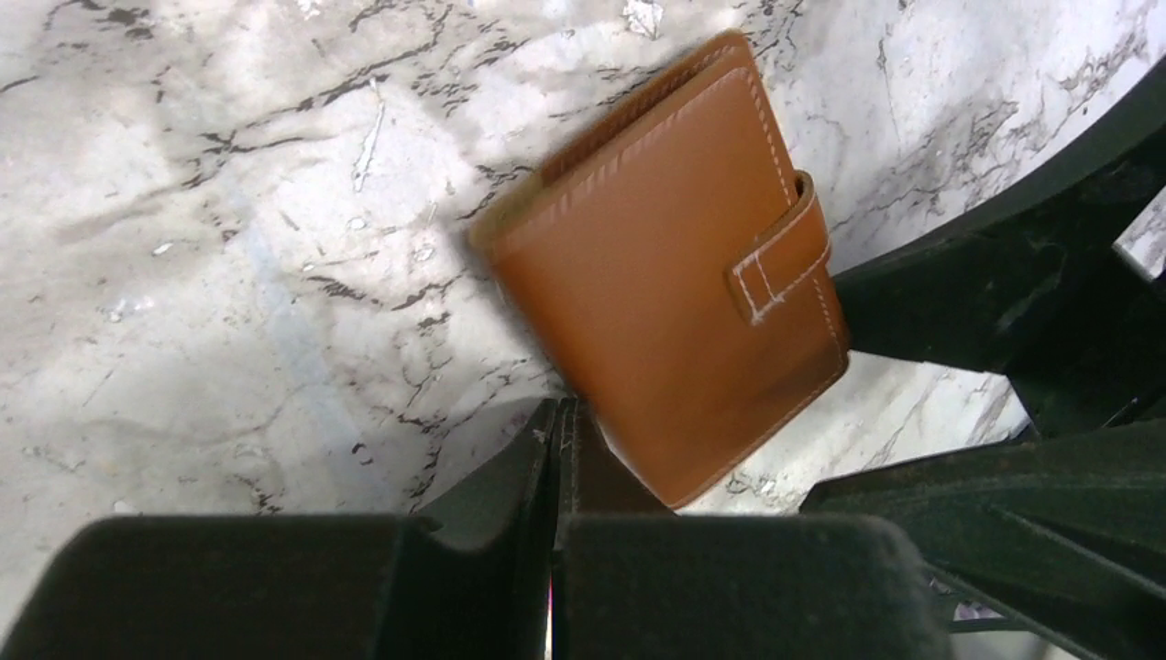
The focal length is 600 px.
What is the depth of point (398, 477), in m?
0.132
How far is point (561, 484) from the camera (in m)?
0.091
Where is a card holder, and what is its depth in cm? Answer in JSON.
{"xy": [653, 246], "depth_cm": 13.1}
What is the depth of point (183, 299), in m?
0.100
